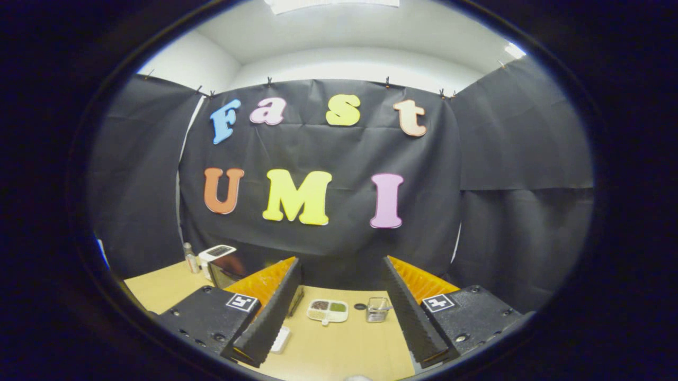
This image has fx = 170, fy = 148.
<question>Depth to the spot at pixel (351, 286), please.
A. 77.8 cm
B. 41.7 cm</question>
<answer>A.</answer>
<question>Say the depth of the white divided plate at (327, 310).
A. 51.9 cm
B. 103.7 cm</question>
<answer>A.</answer>
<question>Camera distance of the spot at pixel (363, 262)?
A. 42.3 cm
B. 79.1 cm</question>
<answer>B.</answer>
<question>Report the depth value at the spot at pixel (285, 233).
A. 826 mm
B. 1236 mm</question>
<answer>A.</answer>
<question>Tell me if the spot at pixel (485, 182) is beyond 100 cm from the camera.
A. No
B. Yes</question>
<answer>A.</answer>
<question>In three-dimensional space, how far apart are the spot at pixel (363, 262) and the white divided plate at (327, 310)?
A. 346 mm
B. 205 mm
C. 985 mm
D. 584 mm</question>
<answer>A.</answer>
